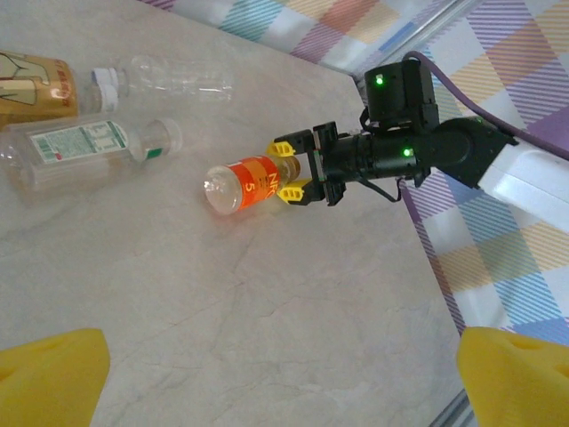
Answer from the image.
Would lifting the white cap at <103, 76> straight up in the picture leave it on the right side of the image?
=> No
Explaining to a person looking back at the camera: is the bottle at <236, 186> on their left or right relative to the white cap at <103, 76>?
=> Left
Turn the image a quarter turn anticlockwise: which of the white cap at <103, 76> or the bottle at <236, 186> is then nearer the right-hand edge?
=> The bottle
